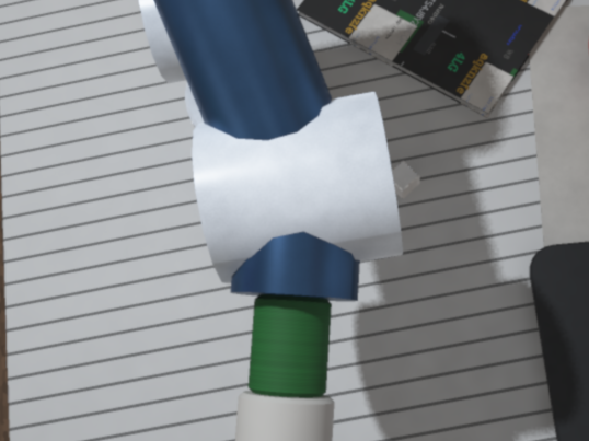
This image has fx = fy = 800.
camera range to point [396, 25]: 859 mm.
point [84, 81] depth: 903 mm.
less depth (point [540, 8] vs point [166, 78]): Point [166, 78].
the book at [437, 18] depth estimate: 856 mm.
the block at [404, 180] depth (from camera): 786 mm.
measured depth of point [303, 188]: 471 mm.
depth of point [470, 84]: 824 mm.
